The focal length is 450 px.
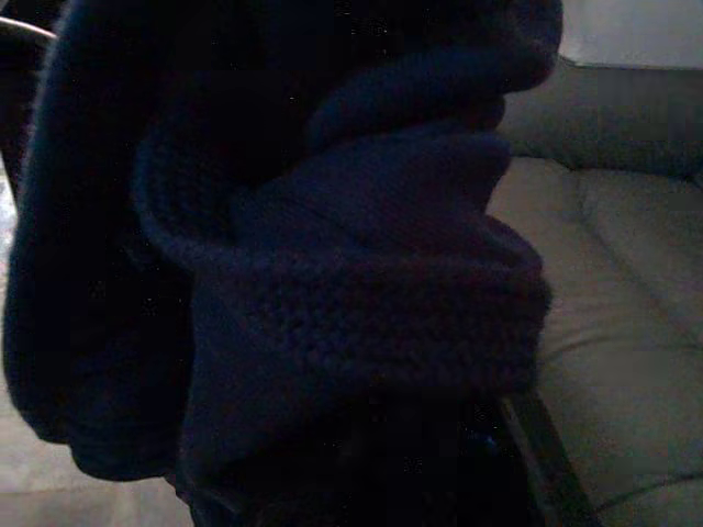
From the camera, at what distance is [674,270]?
57.4 cm

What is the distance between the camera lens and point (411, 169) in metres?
0.054

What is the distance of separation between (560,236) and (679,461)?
0.308m

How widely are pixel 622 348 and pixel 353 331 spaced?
0.496m

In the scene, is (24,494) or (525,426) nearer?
(525,426)

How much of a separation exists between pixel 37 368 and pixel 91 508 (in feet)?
2.689

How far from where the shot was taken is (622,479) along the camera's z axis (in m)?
0.386

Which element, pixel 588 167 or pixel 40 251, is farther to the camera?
pixel 588 167

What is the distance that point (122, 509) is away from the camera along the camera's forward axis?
69.8 cm

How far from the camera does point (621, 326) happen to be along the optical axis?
1.566ft

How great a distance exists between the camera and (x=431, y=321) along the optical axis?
0.054m

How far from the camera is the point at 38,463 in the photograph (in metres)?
0.753

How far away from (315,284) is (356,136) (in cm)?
2.0

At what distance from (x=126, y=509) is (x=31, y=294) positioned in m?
0.810

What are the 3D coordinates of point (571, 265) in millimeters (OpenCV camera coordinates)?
(277, 9, 557)

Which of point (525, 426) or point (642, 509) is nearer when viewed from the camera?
point (525, 426)

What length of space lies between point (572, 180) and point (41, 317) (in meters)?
0.781

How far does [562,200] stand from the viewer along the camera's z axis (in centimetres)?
67.2

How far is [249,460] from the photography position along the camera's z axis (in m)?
0.061

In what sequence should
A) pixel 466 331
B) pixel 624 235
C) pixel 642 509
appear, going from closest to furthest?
pixel 466 331 < pixel 642 509 < pixel 624 235

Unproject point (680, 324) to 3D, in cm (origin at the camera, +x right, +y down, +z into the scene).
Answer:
(36.5, 7.3, 48.9)

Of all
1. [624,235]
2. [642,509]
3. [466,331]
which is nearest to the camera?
[466,331]

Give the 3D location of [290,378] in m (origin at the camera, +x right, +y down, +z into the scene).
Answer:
(-0.007, 0.015, 0.054)
